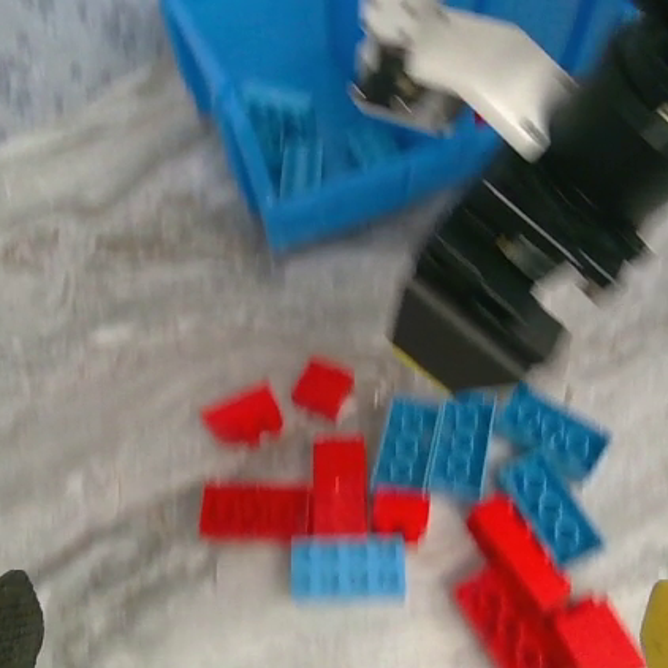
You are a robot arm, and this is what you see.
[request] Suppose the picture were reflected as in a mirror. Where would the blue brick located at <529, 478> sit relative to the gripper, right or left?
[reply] left
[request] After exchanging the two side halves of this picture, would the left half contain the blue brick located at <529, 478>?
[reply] yes
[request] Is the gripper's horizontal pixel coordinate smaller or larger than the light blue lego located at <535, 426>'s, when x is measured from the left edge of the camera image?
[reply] smaller
